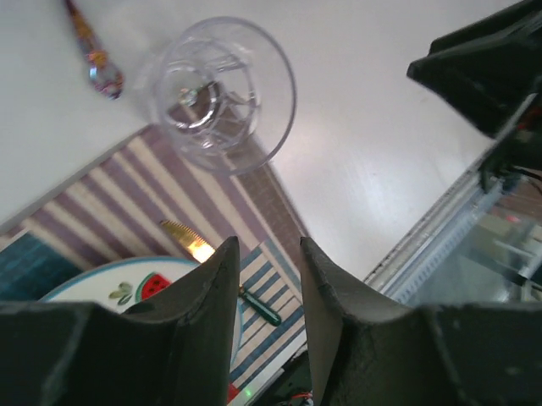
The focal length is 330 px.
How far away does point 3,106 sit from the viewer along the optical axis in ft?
0.643

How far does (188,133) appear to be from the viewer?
0.260 metres

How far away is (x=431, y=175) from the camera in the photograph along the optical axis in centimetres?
48.1

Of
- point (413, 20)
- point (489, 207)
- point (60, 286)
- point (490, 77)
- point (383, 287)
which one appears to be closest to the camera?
point (490, 77)

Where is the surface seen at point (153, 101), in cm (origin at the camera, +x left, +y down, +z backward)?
(8.8, -7.5, -24.2)

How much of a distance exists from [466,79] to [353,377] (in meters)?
0.225

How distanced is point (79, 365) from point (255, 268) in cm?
32.0

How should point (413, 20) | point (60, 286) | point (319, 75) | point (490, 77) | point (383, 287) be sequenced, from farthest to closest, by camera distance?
point (383, 287) > point (413, 20) > point (319, 75) > point (60, 286) > point (490, 77)

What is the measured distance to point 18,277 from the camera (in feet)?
0.746

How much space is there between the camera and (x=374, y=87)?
36.1 cm

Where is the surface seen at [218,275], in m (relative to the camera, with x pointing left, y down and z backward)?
(0.016, 0.021, -0.099)

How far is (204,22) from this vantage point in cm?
23.9

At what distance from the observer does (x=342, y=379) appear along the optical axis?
0.066 meters

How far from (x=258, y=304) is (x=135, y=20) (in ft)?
0.925

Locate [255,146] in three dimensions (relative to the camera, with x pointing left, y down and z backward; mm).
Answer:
(17, -52, -300)

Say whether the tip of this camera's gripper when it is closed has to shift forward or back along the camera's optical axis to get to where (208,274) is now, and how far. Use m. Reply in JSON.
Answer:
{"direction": "back", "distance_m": 0.050}

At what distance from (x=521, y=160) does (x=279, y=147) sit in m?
0.495

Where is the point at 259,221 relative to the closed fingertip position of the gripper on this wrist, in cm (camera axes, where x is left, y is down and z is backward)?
(1.2, -0.1, -18.1)

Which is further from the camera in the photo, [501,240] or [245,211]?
[501,240]

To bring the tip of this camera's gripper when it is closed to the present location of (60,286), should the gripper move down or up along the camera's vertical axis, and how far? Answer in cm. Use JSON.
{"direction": "down", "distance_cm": 4.0}

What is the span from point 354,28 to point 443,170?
0.913ft

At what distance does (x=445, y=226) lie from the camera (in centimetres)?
55.1

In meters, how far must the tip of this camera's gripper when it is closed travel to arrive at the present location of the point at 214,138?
0.152

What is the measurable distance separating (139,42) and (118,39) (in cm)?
1.3

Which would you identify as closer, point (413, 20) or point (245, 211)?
point (245, 211)

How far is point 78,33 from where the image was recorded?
20.2cm

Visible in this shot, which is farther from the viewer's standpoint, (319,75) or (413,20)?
(413,20)
